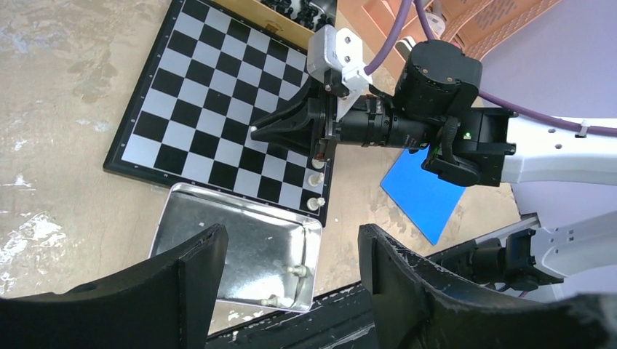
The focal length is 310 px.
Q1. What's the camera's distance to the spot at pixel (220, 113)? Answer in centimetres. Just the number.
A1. 41.2

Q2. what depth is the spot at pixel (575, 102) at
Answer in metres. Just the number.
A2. 0.674

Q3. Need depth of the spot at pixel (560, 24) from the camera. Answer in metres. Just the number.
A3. 0.683

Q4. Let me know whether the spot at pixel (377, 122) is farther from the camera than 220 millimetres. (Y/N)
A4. Y.

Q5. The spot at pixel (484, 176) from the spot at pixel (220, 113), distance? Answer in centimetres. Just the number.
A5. 32.7

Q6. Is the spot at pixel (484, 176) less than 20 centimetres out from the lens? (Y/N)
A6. N.

